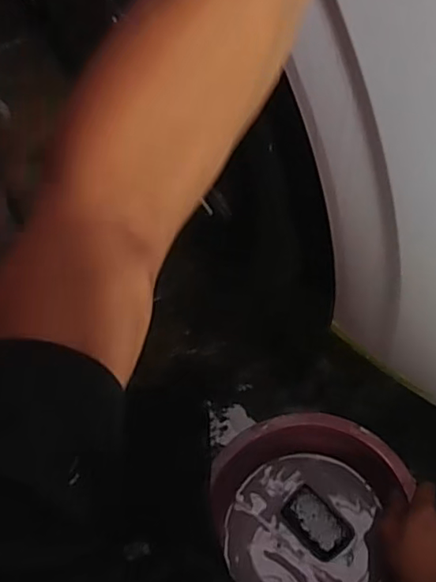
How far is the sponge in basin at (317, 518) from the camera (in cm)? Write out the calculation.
Endpoints: (288, 497), (343, 550)
Actual size: about 10.2 cm
Size in the image = sqrt((343 - 288)^2 + (550 - 497)^2) = 76 px
Focal length: about 590 px
Depth = focal length * actual size / size in the image = 590 * 10.2 / 76 = 79.2 cm
